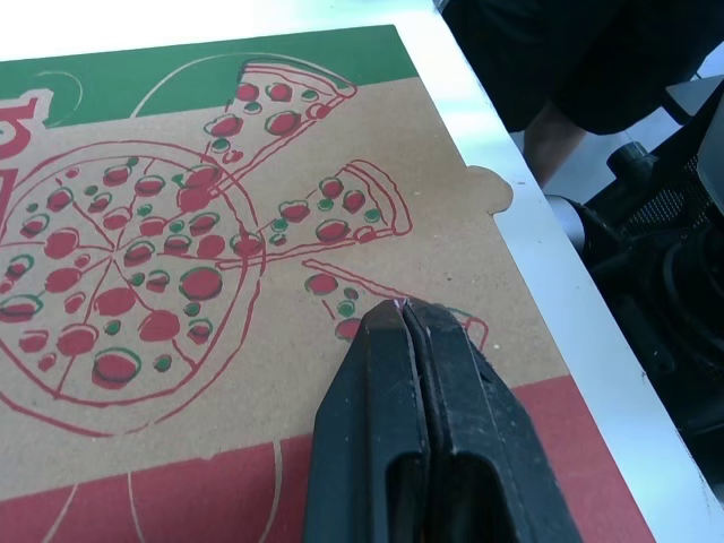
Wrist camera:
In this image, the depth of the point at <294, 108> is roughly 150 mm.
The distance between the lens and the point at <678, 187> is 455 mm.
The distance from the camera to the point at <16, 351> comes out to 97 mm.
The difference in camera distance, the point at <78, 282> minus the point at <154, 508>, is 28 mm.
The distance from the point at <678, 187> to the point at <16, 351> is 546 mm.
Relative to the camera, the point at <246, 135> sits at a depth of 142 mm.
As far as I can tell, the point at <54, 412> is 90 mm from the camera.
